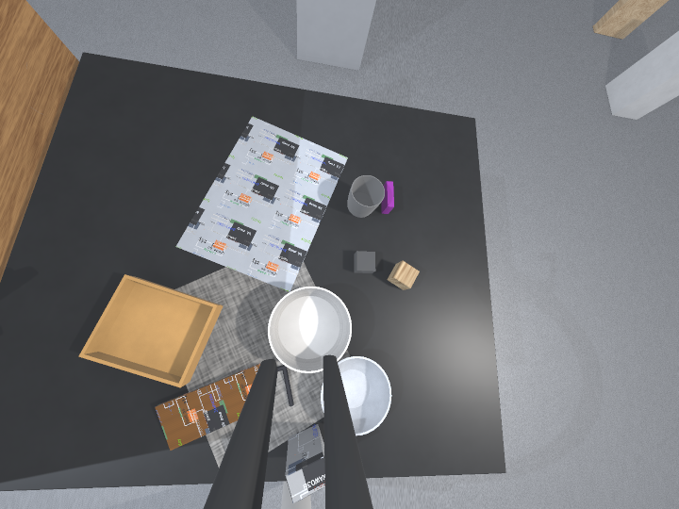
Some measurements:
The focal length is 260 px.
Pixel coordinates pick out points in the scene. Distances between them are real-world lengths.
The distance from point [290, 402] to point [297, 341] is 9cm.
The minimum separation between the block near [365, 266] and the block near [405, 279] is 3cm.
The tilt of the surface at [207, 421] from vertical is 80°.
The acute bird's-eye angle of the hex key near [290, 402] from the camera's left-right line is 76°.
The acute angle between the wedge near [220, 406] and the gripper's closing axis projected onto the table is 17°.
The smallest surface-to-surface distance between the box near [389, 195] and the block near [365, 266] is 9cm.
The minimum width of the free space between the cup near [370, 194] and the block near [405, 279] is 11cm.
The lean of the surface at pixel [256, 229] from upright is 90°.
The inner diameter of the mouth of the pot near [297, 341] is 12cm.
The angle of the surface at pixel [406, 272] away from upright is 90°.
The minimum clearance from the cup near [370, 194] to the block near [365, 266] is 7cm.
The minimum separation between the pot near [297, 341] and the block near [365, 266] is 6cm.
